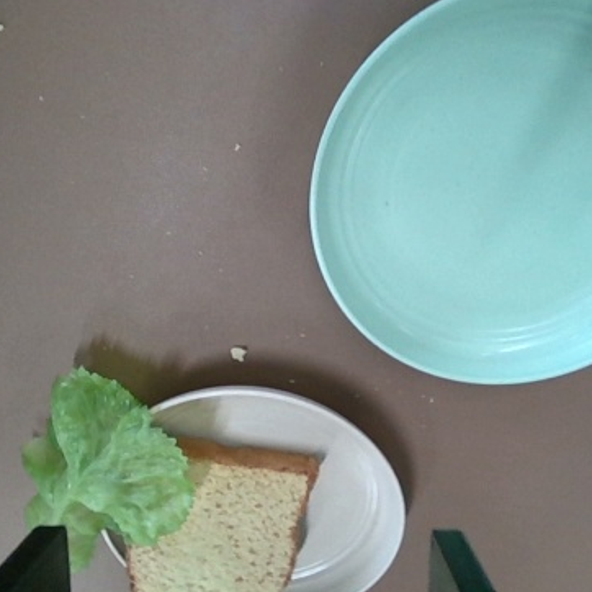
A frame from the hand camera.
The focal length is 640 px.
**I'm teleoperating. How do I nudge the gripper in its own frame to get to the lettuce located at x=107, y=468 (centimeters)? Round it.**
The fingertips will meet the lettuce located at x=107, y=468 after a gripper-frame move of 10 centimeters left, 5 centimeters down and 20 centimeters forward.

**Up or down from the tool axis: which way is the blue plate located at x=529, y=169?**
In gripper coordinates, the vertical direction toward the blue plate located at x=529, y=169 is up.

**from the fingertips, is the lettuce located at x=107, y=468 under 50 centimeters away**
Yes.

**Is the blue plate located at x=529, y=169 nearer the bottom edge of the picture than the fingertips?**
No.

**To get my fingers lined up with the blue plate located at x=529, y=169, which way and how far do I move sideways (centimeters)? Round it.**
Roughly 13 centimeters right for the blue plate located at x=529, y=169.

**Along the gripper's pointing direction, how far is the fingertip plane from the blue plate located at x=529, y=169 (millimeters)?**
Approx. 159 millimeters.

